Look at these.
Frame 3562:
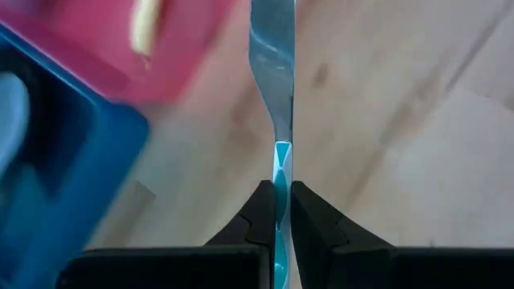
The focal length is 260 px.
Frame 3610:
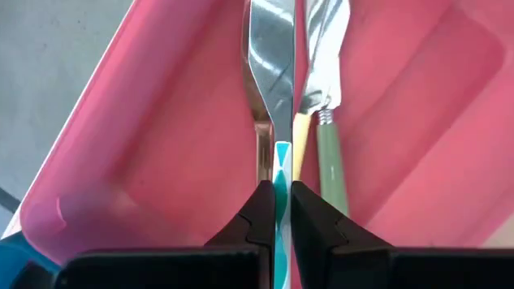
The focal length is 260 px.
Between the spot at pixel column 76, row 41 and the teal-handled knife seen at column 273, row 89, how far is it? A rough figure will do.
16 centimeters
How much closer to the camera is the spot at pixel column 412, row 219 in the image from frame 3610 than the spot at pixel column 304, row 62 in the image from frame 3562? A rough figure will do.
3 centimeters
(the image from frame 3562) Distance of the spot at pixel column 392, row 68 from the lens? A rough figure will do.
20 centimeters
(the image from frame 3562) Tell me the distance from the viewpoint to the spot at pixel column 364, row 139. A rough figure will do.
20 centimeters
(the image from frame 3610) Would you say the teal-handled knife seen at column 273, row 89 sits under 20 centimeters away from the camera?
yes
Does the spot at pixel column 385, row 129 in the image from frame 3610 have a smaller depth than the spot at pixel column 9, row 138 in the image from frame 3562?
yes
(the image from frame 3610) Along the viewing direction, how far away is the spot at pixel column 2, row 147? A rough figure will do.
21 centimeters
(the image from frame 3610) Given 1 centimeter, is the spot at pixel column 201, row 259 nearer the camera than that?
no
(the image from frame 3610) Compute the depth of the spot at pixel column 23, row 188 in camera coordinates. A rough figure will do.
21 centimeters
